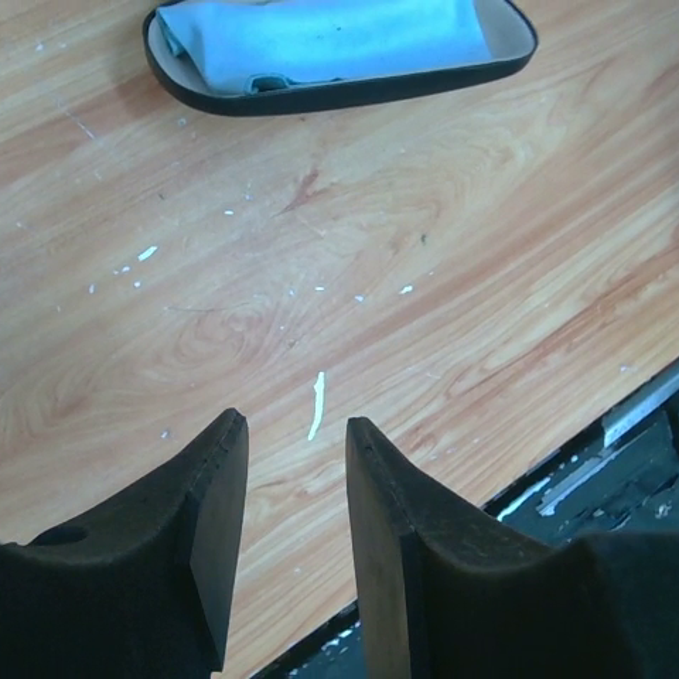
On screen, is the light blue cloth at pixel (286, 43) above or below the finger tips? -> Above.
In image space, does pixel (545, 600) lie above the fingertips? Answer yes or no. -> No.
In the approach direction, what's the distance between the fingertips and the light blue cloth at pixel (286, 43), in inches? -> 6.1
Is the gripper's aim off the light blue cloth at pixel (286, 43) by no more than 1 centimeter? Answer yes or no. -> No.
